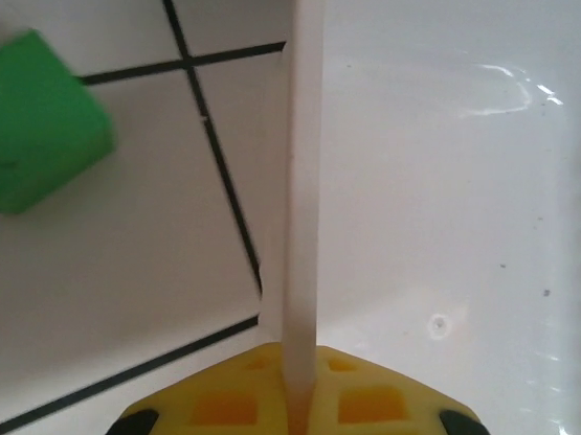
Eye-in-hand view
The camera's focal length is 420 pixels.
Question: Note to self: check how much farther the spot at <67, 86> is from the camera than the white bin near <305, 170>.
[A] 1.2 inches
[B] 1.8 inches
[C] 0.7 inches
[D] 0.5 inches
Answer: A

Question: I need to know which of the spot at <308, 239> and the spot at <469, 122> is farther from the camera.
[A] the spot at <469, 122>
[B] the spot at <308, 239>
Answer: A

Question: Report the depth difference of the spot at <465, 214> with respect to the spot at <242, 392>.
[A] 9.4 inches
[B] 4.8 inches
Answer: B

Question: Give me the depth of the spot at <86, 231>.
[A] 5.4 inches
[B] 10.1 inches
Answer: A

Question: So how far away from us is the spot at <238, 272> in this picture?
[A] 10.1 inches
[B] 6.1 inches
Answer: B

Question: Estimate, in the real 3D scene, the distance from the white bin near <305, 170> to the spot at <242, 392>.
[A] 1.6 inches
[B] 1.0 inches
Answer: A

